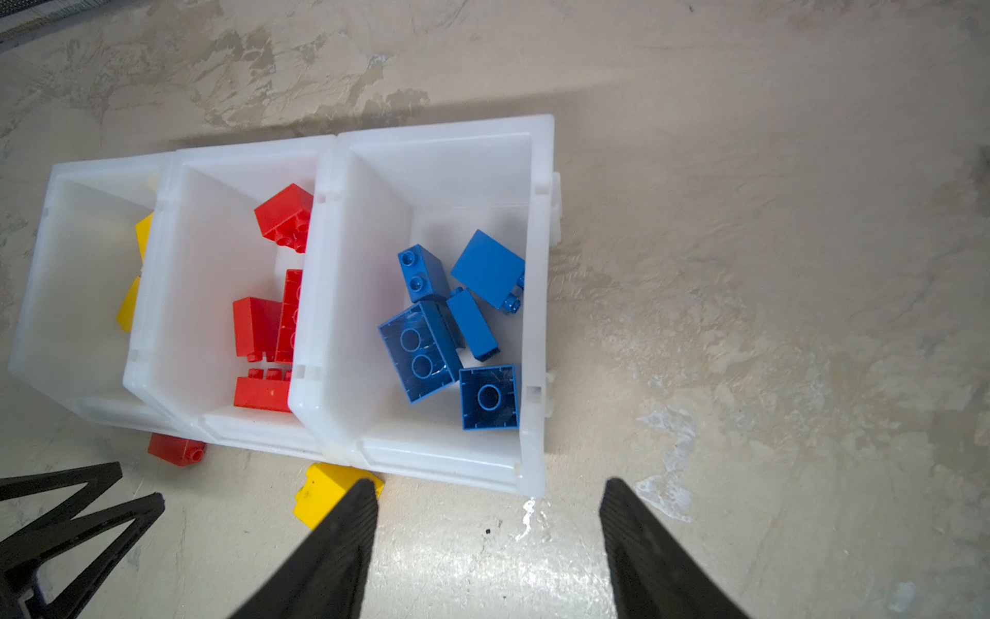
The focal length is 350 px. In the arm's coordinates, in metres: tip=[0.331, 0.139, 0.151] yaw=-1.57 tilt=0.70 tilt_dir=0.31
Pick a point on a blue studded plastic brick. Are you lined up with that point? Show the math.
Blue studded plastic brick: at (417, 340)
Where the gripper would land if lowered vertically: (527, 455)
Offset right in the picture ≈ -0.068 m
Offset up in the picture ≈ 0.053 m
Picture right, in the arm's axes = (cos(yaw), sin(yaw)) = (cos(-1.57), sin(-1.57)) = (0.001, -1.000)
Picture up, in the arm's axes = (-sin(yaw), cos(yaw)) = (1.000, 0.001)
Move = offset right · picture right + offset up · picture up = -0.068 · (0.001, -1.000) + 0.053 · (1.000, 0.001) = (0.053, 0.068) m
Target = tip + move = (0.331, 0.139) + (0.053, 0.068) = (0.384, 0.207) m
Length of the move = √(0.053² + 0.068²) = 0.086 m
Lined up (within 0.02 m)? 0.086 ≥ 0.02, so no
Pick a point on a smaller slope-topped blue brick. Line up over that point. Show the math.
Smaller slope-topped blue brick: at (424, 274)
Where the gripper would land if lowered vertically: (527, 455)
Offset right in the picture ≈ -0.064 m
Offset up in the picture ≈ 0.091 m
Picture right, in the arm's axes = (cos(yaw), sin(yaw)) = (cos(-1.57), sin(-1.57)) = (0.001, -1.000)
Picture up, in the arm's axes = (-sin(yaw), cos(yaw)) = (1.000, 0.001)
Move = offset right · picture right + offset up · picture up = -0.064 · (0.001, -1.000) + 0.091 · (1.000, 0.001) = (0.091, 0.064) m
Target = tip + move = (0.331, 0.139) + (0.091, 0.064) = (0.422, 0.203) m
Length of the move = √(0.091² + 0.064²) = 0.111 m
Lined up to begin with (within 0.02 m)? 0.111 ≥ 0.02, so no
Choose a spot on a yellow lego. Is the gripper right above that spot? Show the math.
Yellow lego: at (331, 480)
Where the gripper would land if lowered vertically: (527, 455)
Offset right in the picture ≈ -0.131 m
Offset up in the picture ≈ -0.027 m
Picture right, in the arm's axes = (cos(yaw), sin(yaw)) = (cos(-1.57), sin(-1.57)) = (0.001, -1.000)
Picture up, in the arm's axes = (-sin(yaw), cos(yaw)) = (1.000, 0.001)
Move = offset right · picture right + offset up · picture up = -0.131 · (0.001, -1.000) + (-0.027) · (1.000, 0.001) = (-0.027, 0.131) m
Target = tip + move = (0.331, 0.139) + (-0.027, 0.131) = (0.304, 0.270) m
Length of the move = √((-0.027)² + 0.131²) = 0.134 m
Lined up (within 0.02 m)? 0.134 ≥ 0.02, so no
